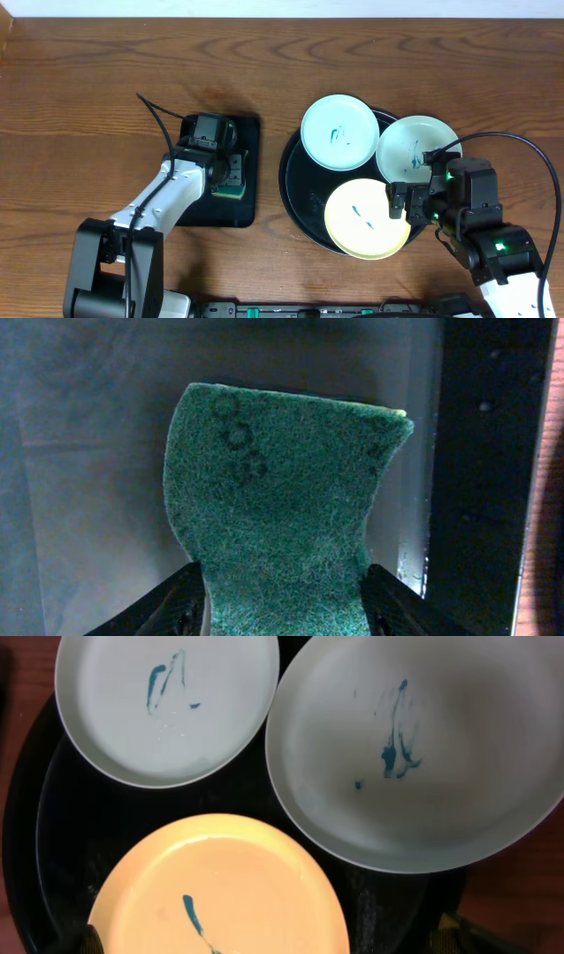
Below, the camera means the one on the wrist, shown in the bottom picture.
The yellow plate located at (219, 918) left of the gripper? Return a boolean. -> true
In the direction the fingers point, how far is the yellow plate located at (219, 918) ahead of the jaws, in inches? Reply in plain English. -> The fingertips would come level with the yellow plate located at (219, 918) after a forward move of 4.7 in.
